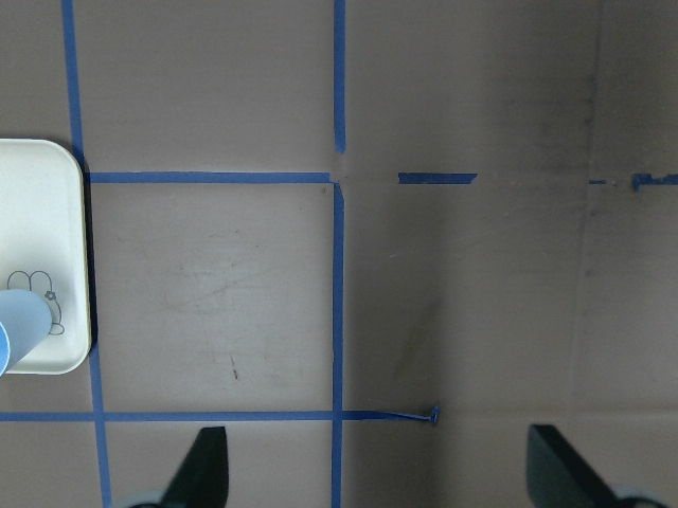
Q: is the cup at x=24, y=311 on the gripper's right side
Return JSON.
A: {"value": false}
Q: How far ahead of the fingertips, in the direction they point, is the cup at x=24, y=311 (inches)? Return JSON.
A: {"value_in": 10.8}
